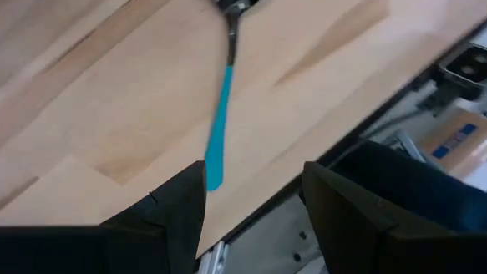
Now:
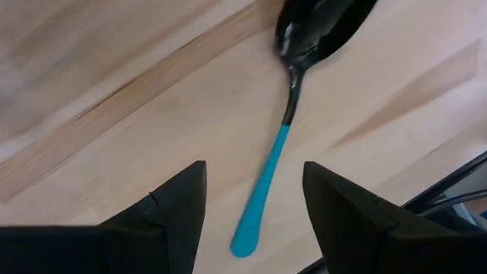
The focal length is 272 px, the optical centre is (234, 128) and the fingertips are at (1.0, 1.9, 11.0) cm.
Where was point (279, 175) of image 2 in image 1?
[232, 112]
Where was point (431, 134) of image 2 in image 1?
[360, 68]
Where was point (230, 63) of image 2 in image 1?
[173, 13]
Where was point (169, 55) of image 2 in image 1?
[118, 9]
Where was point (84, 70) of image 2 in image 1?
[43, 28]
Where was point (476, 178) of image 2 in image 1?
[402, 104]
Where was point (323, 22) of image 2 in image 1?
out of view
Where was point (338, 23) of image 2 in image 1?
out of view
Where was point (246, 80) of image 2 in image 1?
[189, 28]
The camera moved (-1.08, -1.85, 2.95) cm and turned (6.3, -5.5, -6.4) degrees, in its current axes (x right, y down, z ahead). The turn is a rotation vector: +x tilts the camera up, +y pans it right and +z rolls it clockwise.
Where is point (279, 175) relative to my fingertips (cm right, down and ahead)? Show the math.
Same point in image 1: (232, 112)
Lens distortion: small
With the camera's turn undone = (232, 112) rotated by (-6.3, 5.5, 6.4) degrees = (258, 143)
Parallax in y = 143 - 175 = -32 px
Pixels from centre = 143 - 128 = 15 px
Depth = (focal length * move down - pixels from centre * move ahead) / parallax = (272 * (-1.85) - 15 * 2.95) / (-32) = (-503.2 - 44.25) / (-32) = -547.45 / (-32) = 17.1 cm
Right of the camera = (x - centre x) * depth / focal length = (279 - 234) * 17.1 / 272 = 2.8 cm
Down from the camera = (y - centre y) * depth / focal length = (175 - 128) * 17.1 / 272 = 3.0 cm
Offset = (right, down, depth) - fingertips = (2.8, 3.0, 17.1) - (1.0, 1.9, 11.0) = (1.8, 1.1, 6.1) cm
Would closing now pinch that exact spot? no
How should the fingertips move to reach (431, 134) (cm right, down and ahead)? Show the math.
Same point in image 1: (360, 68)
Lens distortion: small
With the camera's turn undone = (360, 68) rotated by (-6.3, 5.5, 6.4) degrees = (396, 113)
Parallax in x = 396 - 431 = -35 px
Pixels from centre = 396 - 234 = 162 px
Depth = (focal length * move right - pixels from centre * move ahead) / parallax = (272 * (-1.08) - 162 * 2.95) / (-35) = (-293.76 - 477.9) / (-35) = -771.66 / (-35) = 22.0 cm
Right of the camera ≈ 16.2 cm
Down from the camera ≈ 0.5 cm
Offset = (right, down, depth) - fingertips = (16.2, 0.5, 22.0) - (1.0, 1.9, 11.0) = (15.2, -1.4, 11.0) cm
Would closing now pinch that exact spot? no
